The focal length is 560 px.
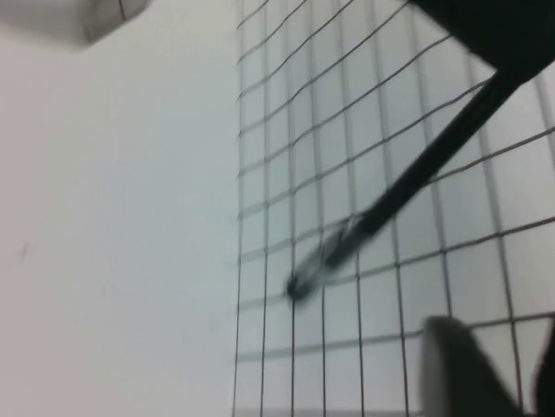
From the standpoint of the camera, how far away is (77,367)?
1.376 feet

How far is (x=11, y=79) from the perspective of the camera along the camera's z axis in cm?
45.0

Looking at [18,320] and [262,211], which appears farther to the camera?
[262,211]

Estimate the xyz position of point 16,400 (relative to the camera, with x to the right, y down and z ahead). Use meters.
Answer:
(-0.178, 0.131, 0.386)

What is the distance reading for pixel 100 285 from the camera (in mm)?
453

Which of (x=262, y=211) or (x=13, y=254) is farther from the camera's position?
(x=262, y=211)

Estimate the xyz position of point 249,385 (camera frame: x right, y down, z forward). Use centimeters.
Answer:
(-2.7, 16.7, 53.2)

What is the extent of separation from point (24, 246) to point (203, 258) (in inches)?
6.31

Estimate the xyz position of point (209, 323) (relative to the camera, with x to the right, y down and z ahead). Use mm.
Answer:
(-62, 105, 515)

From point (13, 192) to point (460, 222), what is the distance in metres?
0.332

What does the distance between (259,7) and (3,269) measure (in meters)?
0.433

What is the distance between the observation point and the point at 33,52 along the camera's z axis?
46.8 centimetres

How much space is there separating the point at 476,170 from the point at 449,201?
0.031 m

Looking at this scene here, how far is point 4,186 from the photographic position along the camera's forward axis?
1.393 ft

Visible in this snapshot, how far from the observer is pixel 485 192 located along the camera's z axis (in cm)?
39.7

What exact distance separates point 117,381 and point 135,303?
6.4 cm

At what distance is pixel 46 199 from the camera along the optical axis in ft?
1.453

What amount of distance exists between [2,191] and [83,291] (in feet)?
0.314

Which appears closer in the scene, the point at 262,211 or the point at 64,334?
the point at 64,334

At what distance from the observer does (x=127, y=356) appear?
0.450 m

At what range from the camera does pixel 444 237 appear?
0.415 m
